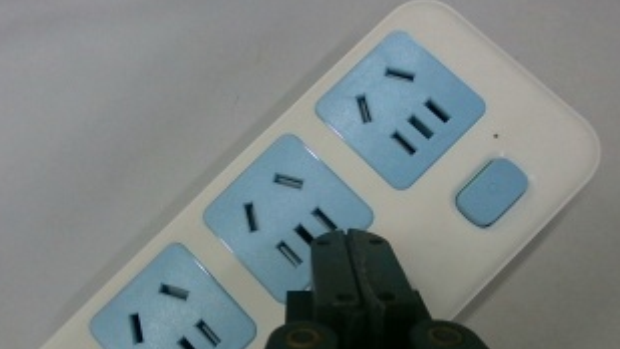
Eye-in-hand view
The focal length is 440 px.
The distance separating the power strip at (428, 151) and the blue switch button at (496, 189) is roughly 2 cm.
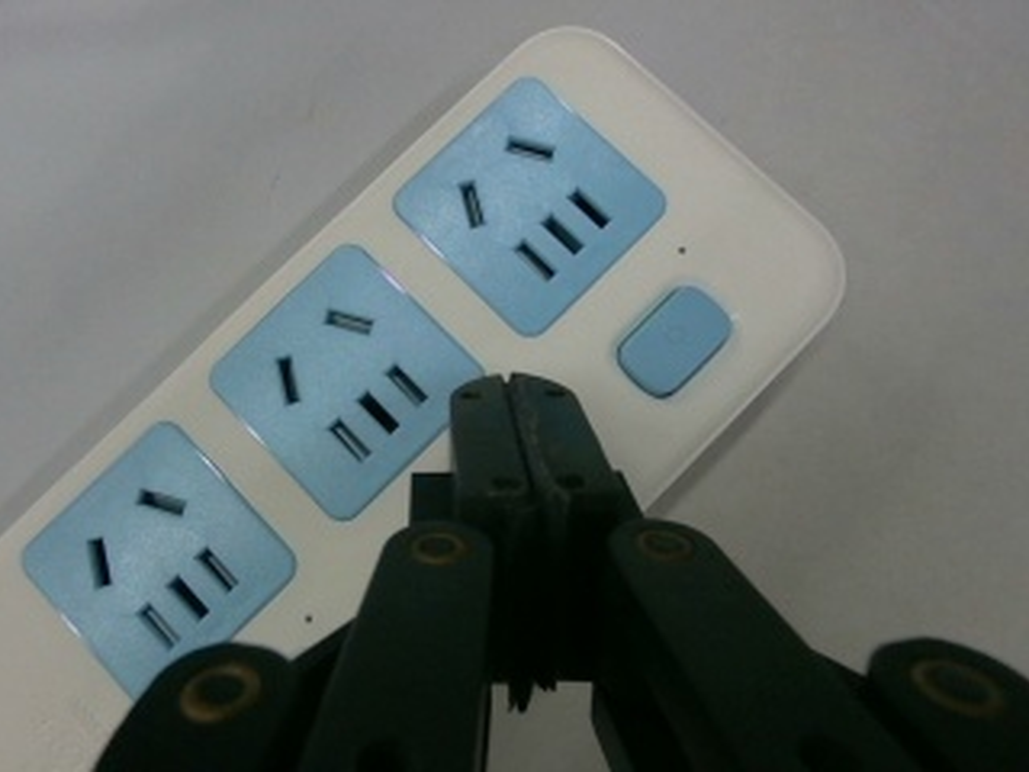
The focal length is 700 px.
The distance separating the power strip at (570, 249) and the blue switch button at (680, 336) is roughly 2 cm.
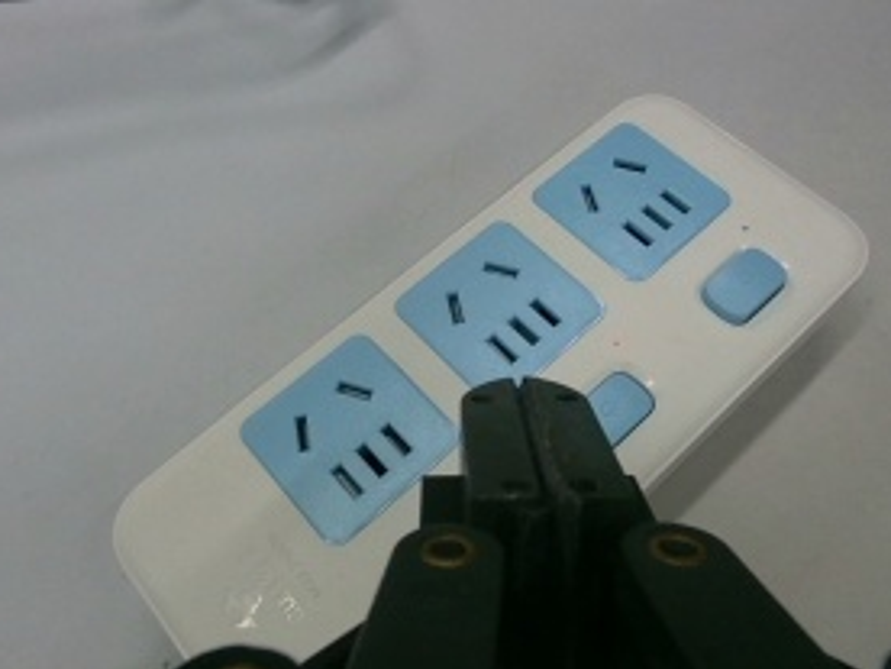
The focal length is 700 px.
The distance separating the blue switch button at (744, 282) and the power strip at (660, 263) is roughly 2 cm.
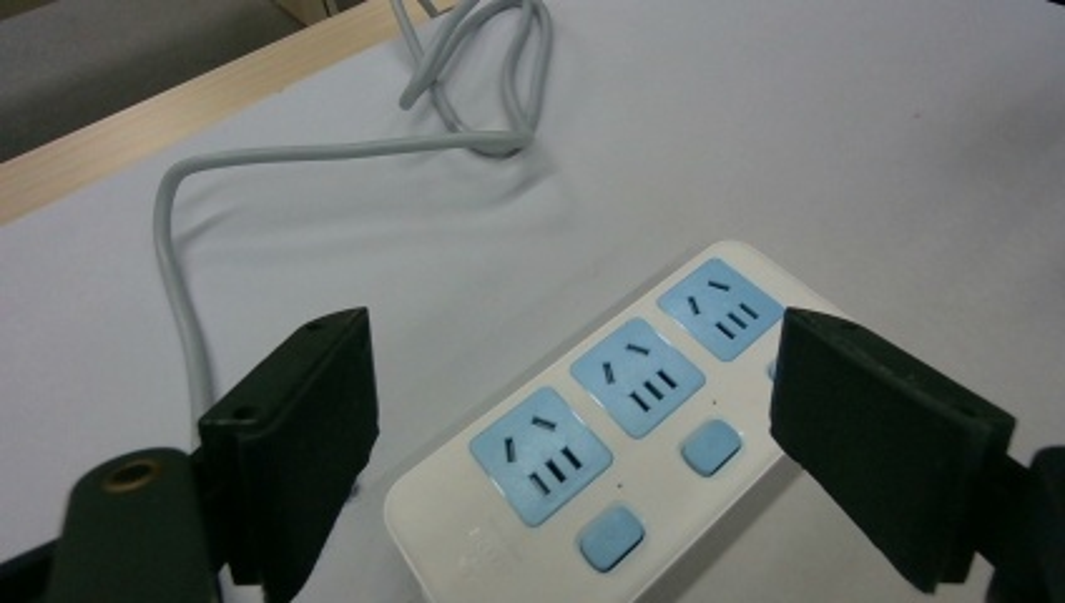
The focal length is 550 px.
The distance separating the blue switch button at (611, 533) and the power strip at (553, 508) is roughly 2 cm.
